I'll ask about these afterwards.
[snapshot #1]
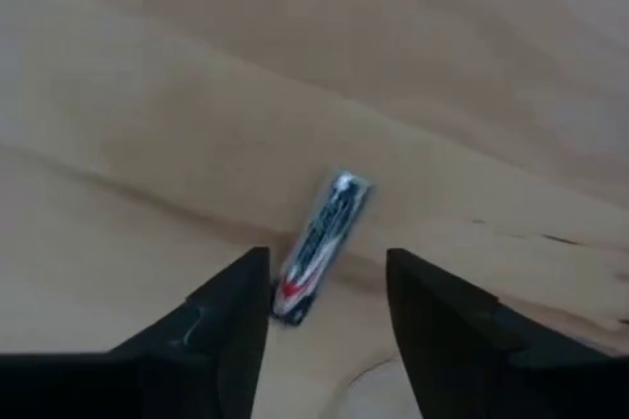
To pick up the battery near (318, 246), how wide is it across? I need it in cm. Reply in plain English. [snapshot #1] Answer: My estimate is 1.3 cm.
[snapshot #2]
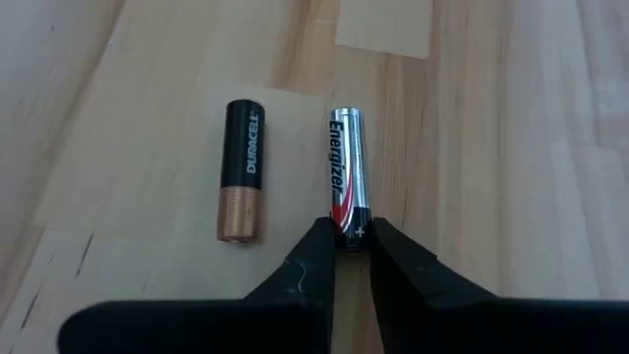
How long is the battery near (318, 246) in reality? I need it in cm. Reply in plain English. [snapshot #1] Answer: My estimate is 5.5 cm.
